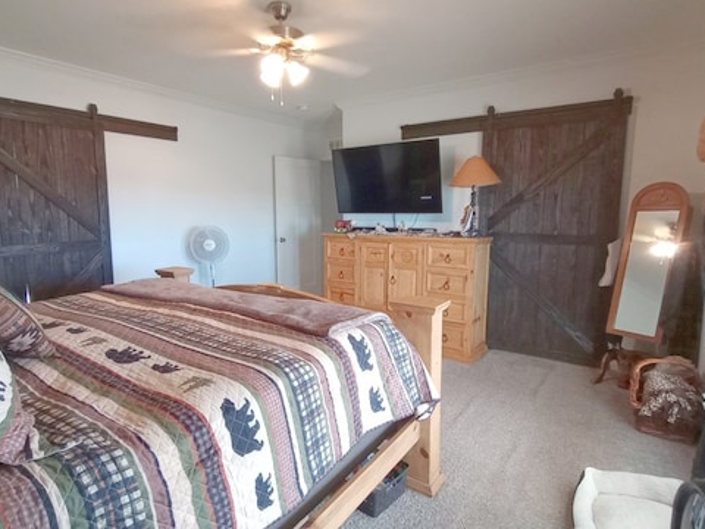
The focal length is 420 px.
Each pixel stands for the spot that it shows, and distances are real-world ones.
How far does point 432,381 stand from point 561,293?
2.24 meters

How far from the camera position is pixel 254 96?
4101mm

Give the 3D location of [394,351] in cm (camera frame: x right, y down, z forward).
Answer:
(15, 33, 161)

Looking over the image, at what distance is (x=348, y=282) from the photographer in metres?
4.09

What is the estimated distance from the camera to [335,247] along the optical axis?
13.5ft

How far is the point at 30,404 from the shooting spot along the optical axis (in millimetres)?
968

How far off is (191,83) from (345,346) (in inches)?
127

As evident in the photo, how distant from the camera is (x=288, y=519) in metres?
1.16

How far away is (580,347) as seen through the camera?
3504mm

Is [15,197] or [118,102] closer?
[15,197]

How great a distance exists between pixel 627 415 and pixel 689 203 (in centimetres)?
143

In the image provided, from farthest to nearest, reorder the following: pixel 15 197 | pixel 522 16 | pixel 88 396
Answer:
1. pixel 15 197
2. pixel 522 16
3. pixel 88 396

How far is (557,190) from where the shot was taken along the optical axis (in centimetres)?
347

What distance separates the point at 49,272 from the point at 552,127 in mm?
4126

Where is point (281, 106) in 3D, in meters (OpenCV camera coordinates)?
(-0.78, -1.71, 4.54)

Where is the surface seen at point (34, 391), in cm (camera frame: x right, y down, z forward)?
(-82, 33, 104)

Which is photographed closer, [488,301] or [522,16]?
[522,16]

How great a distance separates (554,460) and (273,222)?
12.5ft

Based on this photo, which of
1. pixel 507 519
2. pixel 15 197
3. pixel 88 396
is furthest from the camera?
pixel 15 197

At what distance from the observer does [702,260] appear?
185 cm

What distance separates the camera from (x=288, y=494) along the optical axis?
1.09m

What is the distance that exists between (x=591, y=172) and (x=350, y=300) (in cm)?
225

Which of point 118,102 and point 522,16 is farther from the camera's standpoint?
point 118,102
